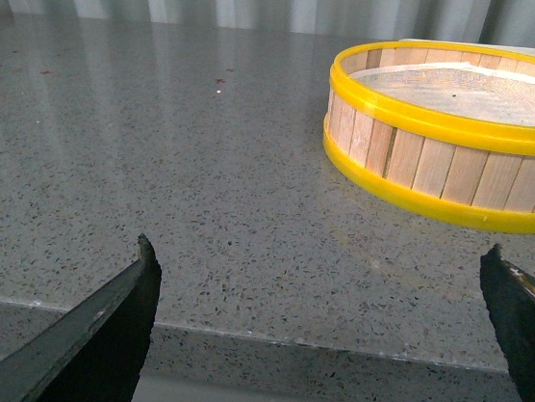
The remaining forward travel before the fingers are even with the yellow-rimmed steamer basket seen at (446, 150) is 12.2 centimetres.
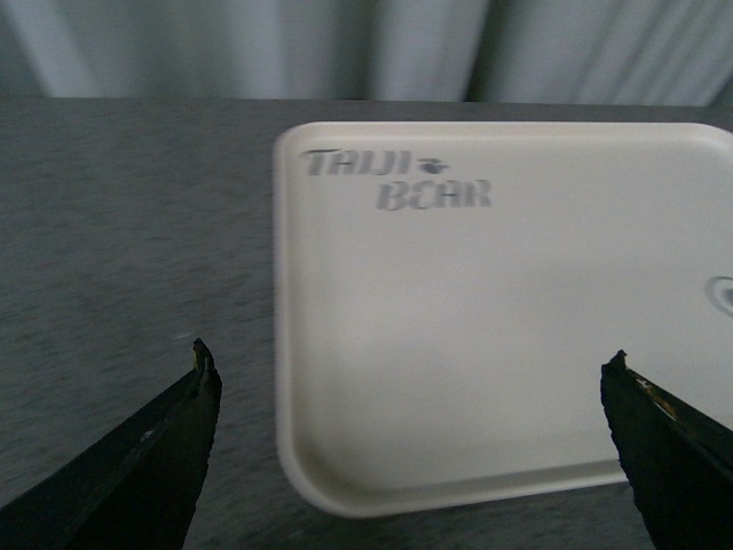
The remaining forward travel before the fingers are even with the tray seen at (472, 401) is 8.6 centimetres.
